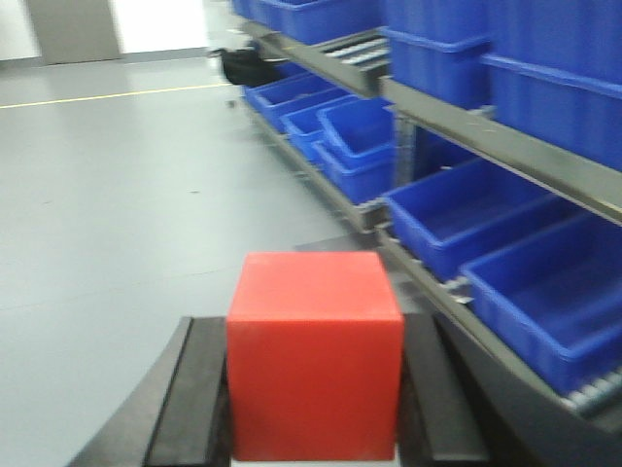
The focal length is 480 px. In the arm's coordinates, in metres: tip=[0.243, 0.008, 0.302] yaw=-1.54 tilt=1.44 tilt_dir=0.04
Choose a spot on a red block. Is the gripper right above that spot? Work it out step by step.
Red block: at (316, 321)
Where the gripper would land: (310, 338)
Error right in the image: about 0.001 m
Error up in the image: about -0.020 m (as if seen from straight overhead; perspective puts the point's pixel above the landing spot)
Image right, in the arm's axes = (cos(yaw), sin(yaw)) = (cos(-1.54), sin(-1.54)) = (0.031, -1.000)
Image up, in the arm's axes = (-sin(yaw), cos(yaw)) = (1.000, 0.031)
Move = error right * image right + error up * image up = 0.001 * (0.031, -1.000) + (-0.020) * (1.000, 0.031) = (-0.020, -0.002) m
Target = tip + move = (0.243, 0.008) + (-0.020, -0.002) = (0.223, 0.006) m
Length of the move = sqrt((-0.020)^2 + (-0.002)^2) = 0.02010 m
Lined up (within 0.02 m)? 0.02010 >= 0.02, so no
